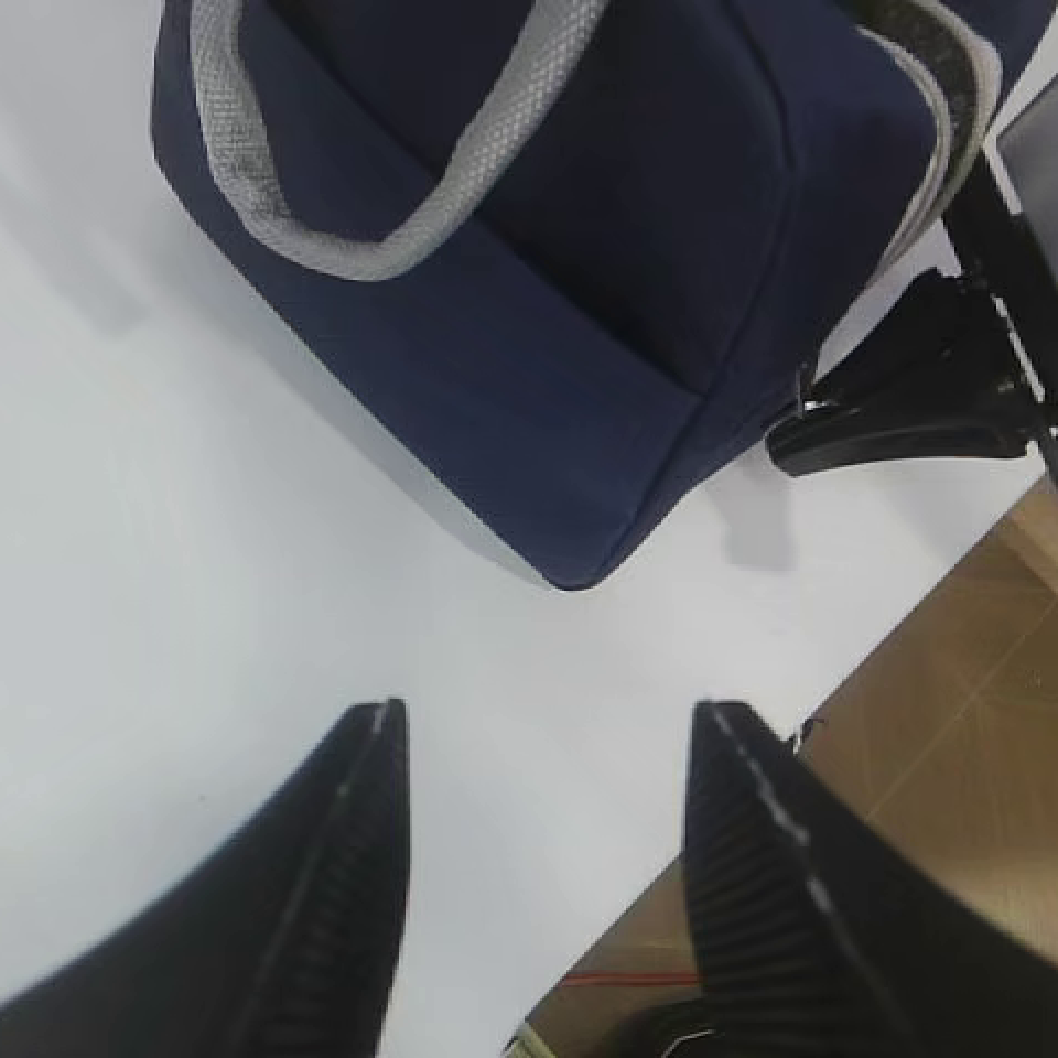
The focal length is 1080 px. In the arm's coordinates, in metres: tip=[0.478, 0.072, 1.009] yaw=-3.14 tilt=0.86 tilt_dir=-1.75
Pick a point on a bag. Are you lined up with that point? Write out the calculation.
Bag: pixel (583, 314)
Going straight down, the gripper lands at: (386, 960)
Offset right in the picture ≈ 0.028 m
Offset up in the picture ≈ 0.139 m
Picture right, in the arm's axes = (cos(yaw), sin(yaw)) = (cos(-3.14), sin(-3.14)) = (-1.000, -0.002)
Picture up, in the arm's axes = (-sin(yaw), cos(yaw)) = (0.002, -1.000)
Move = offset right * picture right + offset up * picture up = 0.028 * (-1.000, -0.002) + 0.139 * (0.002, -1.000) = (-0.028, -0.139) m
New position = tip + move = (0.478, 0.072) + (-0.028, -0.139) = (0.450, -0.067) m
Distance to move = sqrt((-0.028)^2 + (-0.139)^2) = 0.142 m
Lined up (within 0.02 m)? 0.142 >= 0.02, so no
